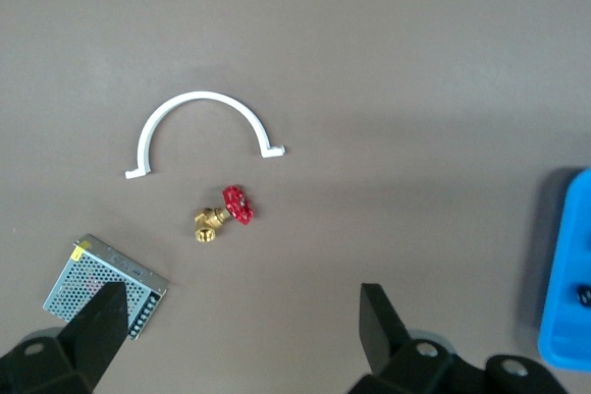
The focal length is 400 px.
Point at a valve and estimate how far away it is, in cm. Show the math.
Position in the image: (209, 220)
Edge pixels: (195, 224), (248, 200)
Apparent size = √((248 − 195)² + (224 − 200)²) = 58 px
Physical size ≈ 7.3 cm
Distance = focal length × physical size / apparent size = 400 × 7.3 / 58 = 50.3 cm
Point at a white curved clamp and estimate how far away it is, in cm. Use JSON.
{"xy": [268, 151], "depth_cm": 48.4}
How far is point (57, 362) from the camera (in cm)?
9.8
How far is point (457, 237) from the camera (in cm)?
51.6
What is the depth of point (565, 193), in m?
0.506
